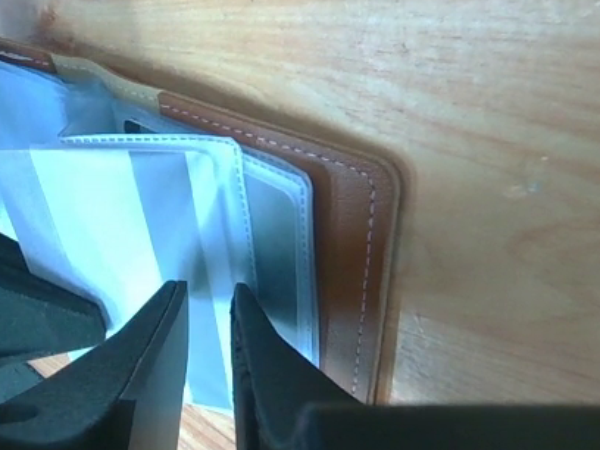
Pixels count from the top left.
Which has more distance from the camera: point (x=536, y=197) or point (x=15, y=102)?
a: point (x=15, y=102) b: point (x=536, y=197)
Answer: a
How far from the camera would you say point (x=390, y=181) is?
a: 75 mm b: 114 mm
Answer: b
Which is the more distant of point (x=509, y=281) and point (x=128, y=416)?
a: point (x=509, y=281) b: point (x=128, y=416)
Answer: a
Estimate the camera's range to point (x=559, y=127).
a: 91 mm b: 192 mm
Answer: a
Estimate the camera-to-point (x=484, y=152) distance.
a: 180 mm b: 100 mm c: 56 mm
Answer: b
